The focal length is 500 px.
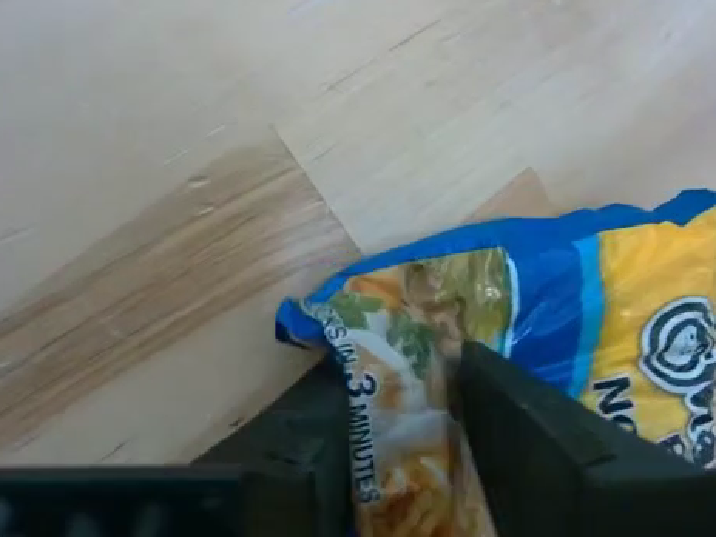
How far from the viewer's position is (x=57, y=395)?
94 mm

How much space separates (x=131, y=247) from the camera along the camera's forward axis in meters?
0.096

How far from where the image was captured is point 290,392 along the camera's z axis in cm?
8.0

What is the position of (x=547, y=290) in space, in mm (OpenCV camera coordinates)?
(39, 5, 102)

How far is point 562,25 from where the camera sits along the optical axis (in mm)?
122

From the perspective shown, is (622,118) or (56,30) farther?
(622,118)

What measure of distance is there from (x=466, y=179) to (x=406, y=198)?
16 millimetres

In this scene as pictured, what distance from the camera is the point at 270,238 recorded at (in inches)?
4.11

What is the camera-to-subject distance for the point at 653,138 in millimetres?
133

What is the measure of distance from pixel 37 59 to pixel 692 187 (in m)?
0.159

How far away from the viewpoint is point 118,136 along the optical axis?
94 mm

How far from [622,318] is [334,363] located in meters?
0.063

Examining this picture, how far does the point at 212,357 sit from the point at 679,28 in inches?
5.76

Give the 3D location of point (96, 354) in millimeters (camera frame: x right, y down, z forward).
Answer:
(-50, 16, 96)

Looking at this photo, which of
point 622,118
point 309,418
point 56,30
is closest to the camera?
point 309,418

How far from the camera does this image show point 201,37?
97mm

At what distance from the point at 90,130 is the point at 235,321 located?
45mm

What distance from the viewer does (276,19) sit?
10.1cm

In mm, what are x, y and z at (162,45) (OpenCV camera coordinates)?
(-37, -42, 95)

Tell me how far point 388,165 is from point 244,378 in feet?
0.181

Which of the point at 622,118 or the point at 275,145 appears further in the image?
the point at 622,118

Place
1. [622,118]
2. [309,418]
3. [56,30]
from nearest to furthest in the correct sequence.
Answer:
[309,418], [56,30], [622,118]
